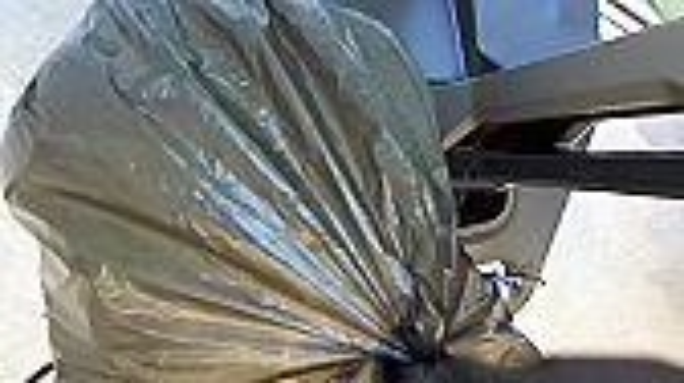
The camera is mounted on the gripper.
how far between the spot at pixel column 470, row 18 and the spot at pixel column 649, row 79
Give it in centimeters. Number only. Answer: 40.8
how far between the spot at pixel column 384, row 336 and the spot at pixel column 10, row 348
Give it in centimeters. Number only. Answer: 77.3
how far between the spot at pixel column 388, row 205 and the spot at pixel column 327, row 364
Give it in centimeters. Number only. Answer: 5.5
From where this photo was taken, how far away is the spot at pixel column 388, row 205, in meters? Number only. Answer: 0.129
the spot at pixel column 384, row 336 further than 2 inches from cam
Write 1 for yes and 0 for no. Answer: 1
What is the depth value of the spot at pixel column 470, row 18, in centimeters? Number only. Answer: 51.6
